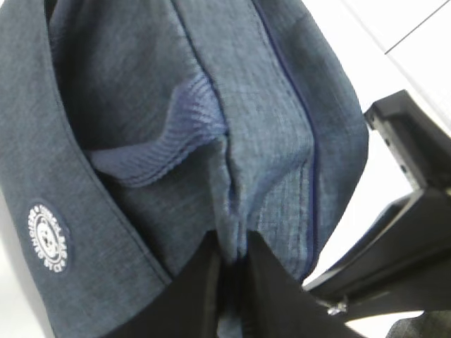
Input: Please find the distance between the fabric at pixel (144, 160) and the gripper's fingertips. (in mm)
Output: 46 millimeters
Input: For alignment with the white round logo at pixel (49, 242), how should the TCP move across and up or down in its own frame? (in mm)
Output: 87 millimeters left, then 22 millimeters down
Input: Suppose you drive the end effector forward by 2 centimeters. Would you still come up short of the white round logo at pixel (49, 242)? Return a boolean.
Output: true
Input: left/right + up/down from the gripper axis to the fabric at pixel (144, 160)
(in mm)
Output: 29 millimeters left, then 34 millimeters up
